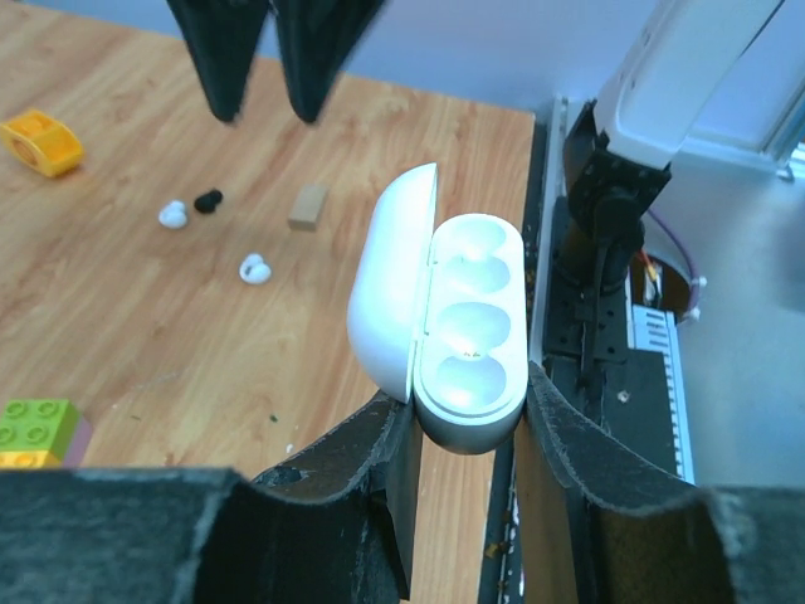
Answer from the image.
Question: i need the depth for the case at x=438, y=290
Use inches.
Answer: 4.8 in

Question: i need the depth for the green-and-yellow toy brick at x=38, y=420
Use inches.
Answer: 12.1 in

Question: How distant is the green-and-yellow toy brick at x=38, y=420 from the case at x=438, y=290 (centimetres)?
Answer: 31.2 cm

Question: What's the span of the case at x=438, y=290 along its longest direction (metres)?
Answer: 0.064 m

